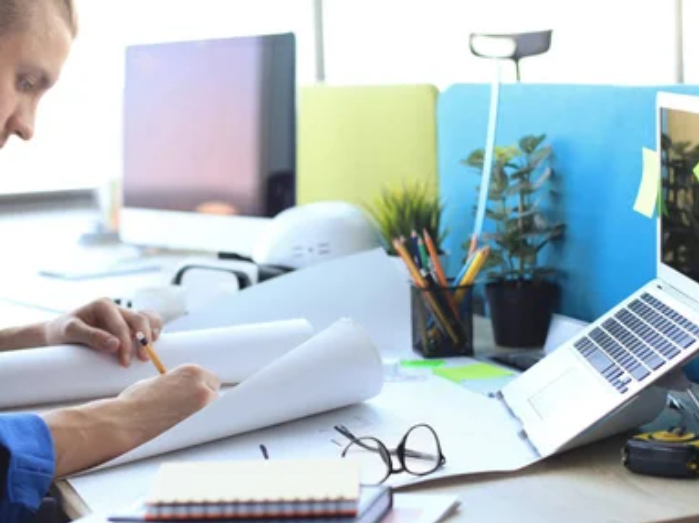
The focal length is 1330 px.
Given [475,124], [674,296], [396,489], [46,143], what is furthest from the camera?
[46,143]

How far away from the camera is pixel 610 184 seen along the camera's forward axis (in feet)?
5.81

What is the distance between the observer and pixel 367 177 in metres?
2.52

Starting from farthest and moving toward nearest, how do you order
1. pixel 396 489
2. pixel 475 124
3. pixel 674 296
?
1. pixel 475 124
2. pixel 674 296
3. pixel 396 489

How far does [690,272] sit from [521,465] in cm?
30

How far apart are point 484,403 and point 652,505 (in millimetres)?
422

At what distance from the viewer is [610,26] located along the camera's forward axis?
501 centimetres

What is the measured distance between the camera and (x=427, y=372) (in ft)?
5.67

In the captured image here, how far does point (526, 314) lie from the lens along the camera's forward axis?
73.6 inches

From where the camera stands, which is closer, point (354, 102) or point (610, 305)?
point (610, 305)

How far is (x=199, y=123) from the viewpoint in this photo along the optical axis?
2.55 meters

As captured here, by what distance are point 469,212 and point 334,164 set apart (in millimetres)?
486

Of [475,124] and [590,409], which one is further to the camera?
[475,124]

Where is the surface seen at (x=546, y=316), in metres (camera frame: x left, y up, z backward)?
(-0.28, -0.08, -1.88)

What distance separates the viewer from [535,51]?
1992mm

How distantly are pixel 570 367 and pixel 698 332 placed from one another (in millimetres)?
209

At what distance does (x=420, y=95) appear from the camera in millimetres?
2382

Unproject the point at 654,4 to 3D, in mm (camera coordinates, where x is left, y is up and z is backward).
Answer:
(-1172, 990, -5108)

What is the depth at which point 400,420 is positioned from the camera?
1.48 metres

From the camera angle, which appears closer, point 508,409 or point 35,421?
point 35,421

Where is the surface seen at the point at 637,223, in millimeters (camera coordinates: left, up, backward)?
(-371, 49, -1709)

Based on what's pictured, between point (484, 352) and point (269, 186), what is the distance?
2.23ft

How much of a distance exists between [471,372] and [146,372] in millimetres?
418
